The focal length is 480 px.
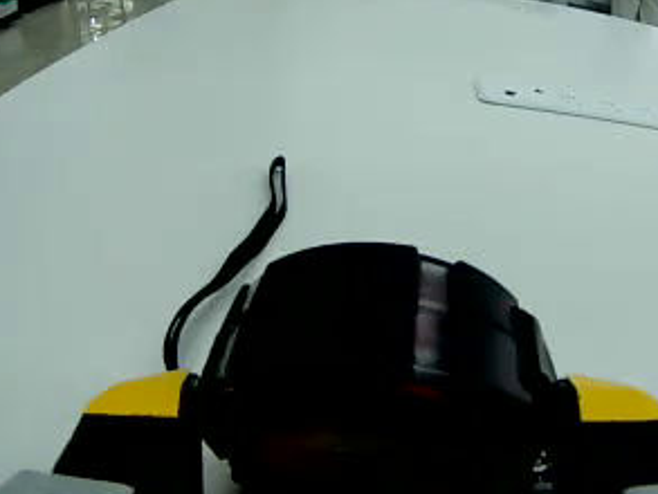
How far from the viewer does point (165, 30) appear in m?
0.520

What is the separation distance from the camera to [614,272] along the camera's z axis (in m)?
0.212

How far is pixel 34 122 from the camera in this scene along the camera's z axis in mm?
327

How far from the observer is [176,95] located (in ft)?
1.202

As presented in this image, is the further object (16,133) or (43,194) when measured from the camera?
(16,133)

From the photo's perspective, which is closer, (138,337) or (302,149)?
(138,337)

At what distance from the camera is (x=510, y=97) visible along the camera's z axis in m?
0.379

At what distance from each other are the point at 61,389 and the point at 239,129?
0.218m

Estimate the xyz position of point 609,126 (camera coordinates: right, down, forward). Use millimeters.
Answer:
(242, -98, 349)

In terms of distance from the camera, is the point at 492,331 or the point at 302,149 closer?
the point at 492,331

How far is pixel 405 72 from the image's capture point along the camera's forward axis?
415mm

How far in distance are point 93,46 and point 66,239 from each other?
367mm

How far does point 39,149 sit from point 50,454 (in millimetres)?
237

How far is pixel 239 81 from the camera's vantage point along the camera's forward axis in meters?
0.387

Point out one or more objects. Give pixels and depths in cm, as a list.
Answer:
- tape measure case (369,340): 8.5 cm

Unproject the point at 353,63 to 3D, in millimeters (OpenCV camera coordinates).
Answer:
(21, -174, 430)

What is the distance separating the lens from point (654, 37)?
2.211ft

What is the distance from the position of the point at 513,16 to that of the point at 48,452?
789mm
